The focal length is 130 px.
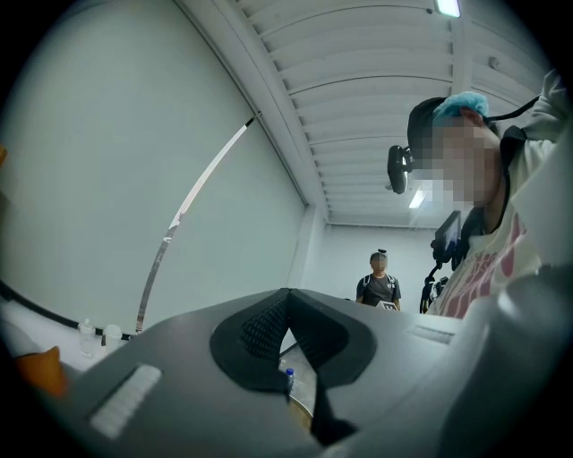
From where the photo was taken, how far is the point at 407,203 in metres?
2.133

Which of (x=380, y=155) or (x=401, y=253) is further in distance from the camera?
(x=401, y=253)

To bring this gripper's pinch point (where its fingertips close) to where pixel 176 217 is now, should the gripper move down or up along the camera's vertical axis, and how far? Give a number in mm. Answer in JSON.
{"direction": "up", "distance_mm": 103}

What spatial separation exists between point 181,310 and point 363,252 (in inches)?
126.97

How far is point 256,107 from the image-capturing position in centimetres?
112.6

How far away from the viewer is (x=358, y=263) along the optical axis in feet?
8.977

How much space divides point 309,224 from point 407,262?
2387mm

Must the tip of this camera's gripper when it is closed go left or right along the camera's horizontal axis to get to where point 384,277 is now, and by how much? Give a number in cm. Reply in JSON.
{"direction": "right", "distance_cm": 108.5}

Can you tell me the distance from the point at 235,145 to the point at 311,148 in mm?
1190

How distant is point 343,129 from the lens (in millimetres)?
1400

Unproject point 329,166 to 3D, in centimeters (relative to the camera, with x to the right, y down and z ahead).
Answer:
(67.2, -95.2, 200.5)

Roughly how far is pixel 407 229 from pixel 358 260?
4.856 ft

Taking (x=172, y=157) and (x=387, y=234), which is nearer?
(x=172, y=157)

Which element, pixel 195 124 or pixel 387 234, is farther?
pixel 387 234

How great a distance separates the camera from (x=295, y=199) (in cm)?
212.6

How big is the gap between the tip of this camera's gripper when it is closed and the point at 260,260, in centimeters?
135.9

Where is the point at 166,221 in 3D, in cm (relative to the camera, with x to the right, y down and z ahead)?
(-68.4, -2.7, 60.9)

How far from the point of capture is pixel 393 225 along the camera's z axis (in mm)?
2604

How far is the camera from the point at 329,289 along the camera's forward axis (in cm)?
267.9

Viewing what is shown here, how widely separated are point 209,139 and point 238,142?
303 mm

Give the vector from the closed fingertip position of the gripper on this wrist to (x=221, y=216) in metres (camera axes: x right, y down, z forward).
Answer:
(-0.508, -0.131, 0.850)

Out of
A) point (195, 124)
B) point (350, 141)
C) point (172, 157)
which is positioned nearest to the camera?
point (172, 157)

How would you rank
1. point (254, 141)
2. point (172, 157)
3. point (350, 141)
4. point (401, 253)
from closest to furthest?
1. point (172, 157)
2. point (254, 141)
3. point (350, 141)
4. point (401, 253)

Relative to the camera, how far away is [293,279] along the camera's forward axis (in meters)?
1.996

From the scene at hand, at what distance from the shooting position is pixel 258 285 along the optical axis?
137.1cm

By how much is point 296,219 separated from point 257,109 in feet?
5.308

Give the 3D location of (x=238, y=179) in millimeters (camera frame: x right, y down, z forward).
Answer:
(-421, -403, 1085)
